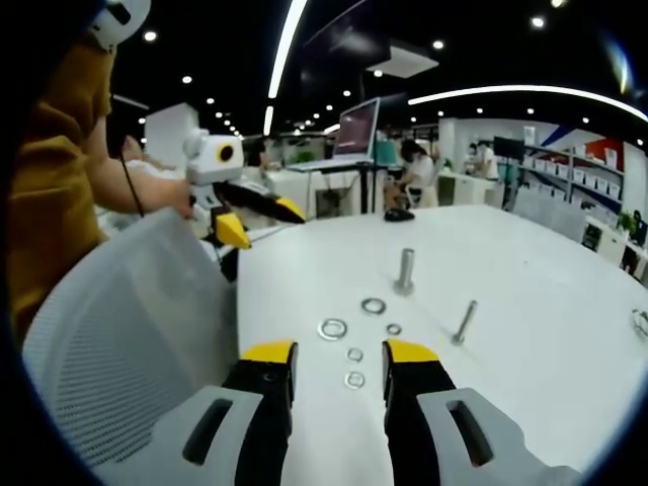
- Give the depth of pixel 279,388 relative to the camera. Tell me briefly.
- I'd say 6.7 cm.
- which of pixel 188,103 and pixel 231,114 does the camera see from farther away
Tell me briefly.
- It's pixel 231,114.
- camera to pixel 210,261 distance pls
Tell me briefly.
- 32.7 cm from the camera.
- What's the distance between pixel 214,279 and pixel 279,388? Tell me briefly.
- approx 29.6 cm
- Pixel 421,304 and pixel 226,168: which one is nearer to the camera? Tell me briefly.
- It's pixel 226,168.
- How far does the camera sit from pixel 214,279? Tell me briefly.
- 30.9 cm, roughly.
